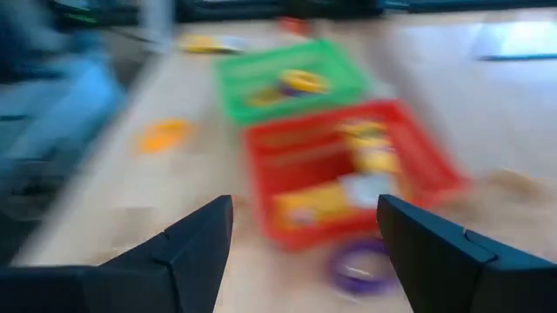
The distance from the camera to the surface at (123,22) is 57.4 centimetres.
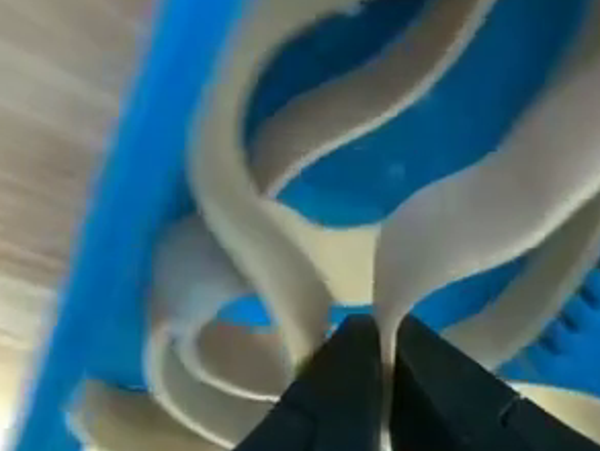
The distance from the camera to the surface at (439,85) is 12.1 centimetres.
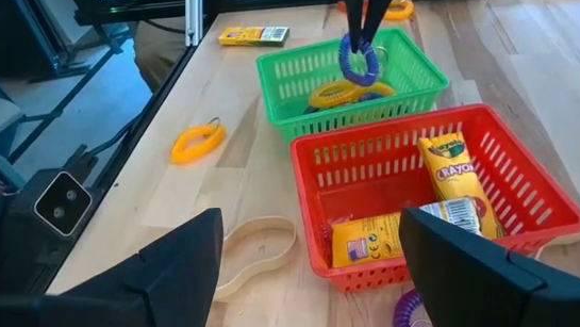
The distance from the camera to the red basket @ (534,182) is 21.7 centimetres.
